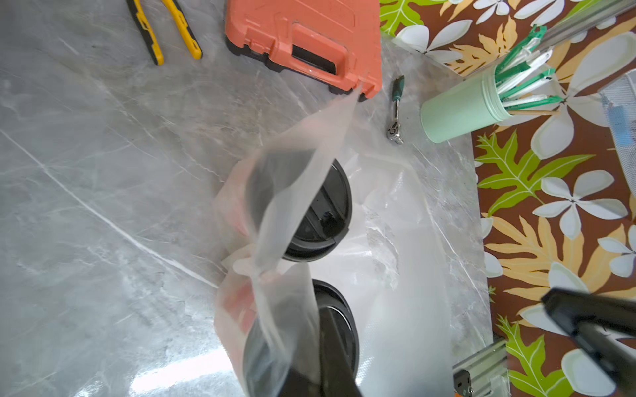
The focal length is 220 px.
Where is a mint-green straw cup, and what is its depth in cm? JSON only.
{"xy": [464, 109], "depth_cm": 46.6}
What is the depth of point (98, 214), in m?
0.239
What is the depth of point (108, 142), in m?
0.249
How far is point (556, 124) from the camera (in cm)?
55.7
